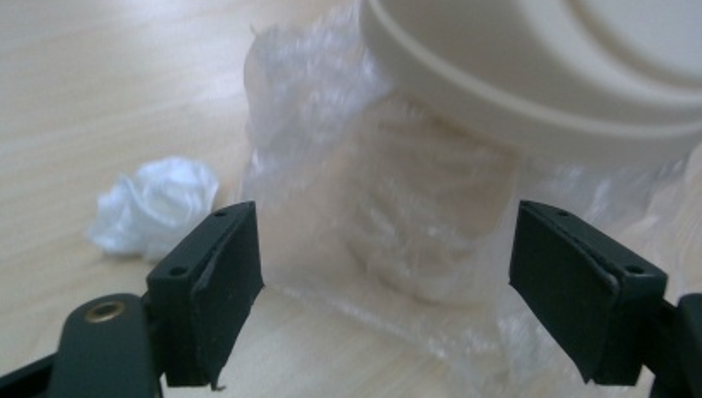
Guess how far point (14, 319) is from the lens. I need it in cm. That's 17.2 cm.
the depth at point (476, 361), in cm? Maybe 18.9 cm.
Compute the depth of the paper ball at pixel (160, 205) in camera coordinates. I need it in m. That's 0.194 m.
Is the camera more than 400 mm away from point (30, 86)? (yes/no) no
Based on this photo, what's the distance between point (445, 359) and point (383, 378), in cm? ~3.4 cm
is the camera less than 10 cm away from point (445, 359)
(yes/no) no
